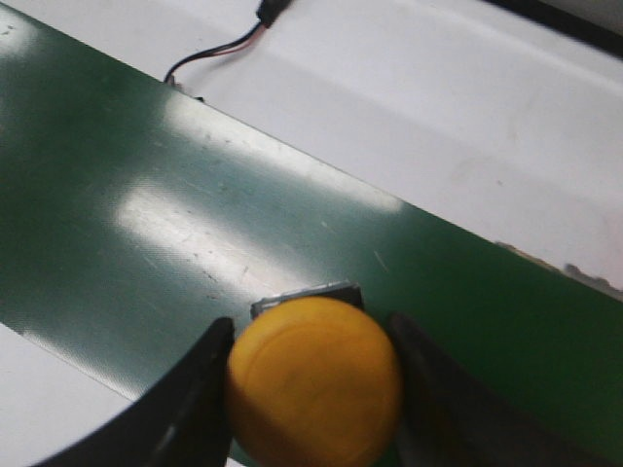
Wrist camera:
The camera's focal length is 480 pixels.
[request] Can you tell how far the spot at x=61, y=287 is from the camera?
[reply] 9.6 inches
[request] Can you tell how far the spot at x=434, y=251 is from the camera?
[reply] 9.2 inches
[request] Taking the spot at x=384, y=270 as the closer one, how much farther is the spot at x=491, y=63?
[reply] 3.9 inches
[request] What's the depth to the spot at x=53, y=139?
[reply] 10.3 inches
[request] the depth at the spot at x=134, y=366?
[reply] 9.2 inches
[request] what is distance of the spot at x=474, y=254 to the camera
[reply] 9.2 inches
